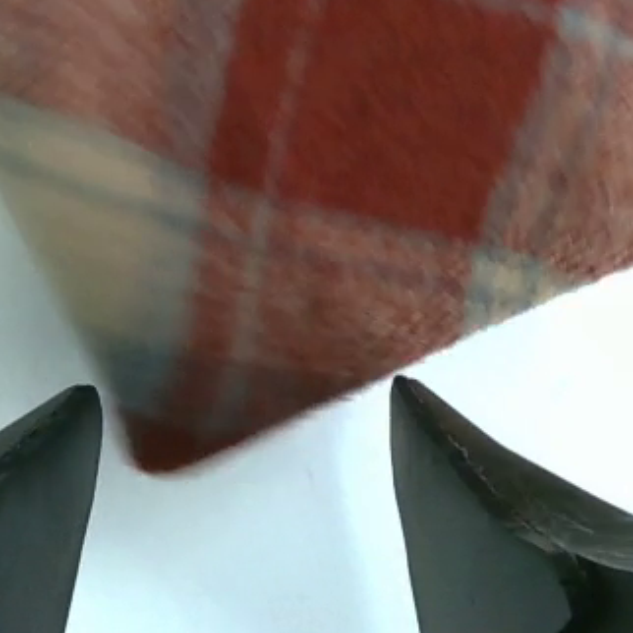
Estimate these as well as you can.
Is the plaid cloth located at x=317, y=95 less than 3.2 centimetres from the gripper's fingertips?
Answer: No.
